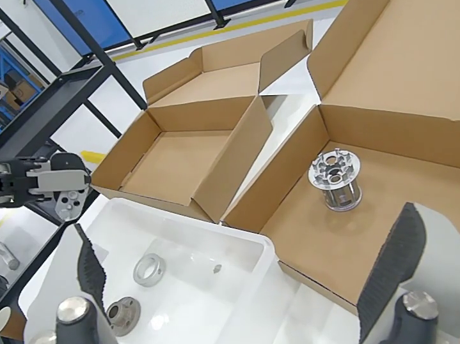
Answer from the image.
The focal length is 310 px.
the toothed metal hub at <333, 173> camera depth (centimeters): 33.2
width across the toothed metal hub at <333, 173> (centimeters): 4.9
